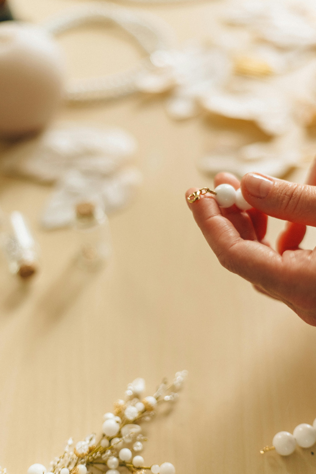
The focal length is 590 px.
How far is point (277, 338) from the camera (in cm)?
29.9
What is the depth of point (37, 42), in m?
0.39
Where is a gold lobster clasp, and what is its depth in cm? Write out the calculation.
Location: (197, 194)
Edges: (187, 199), (214, 191)
Size in pixels = √((214 - 187)² + (199 - 191)²) = 28 px
True size ≈ 1.3 cm
Depth = focal length · true size / size in pixels = 590 · 1.3 / 28 = 27.4 cm
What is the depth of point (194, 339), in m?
0.30
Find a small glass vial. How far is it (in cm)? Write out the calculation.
Location: (92, 234)
Edges: (88, 201), (96, 268)
Size in pixels = √((96 - 88)² + (268 - 201)²) = 67 px
True size ≈ 3.9 cm
Depth = focal length · true size / size in pixels = 590 · 3.9 / 67 = 34.3 cm
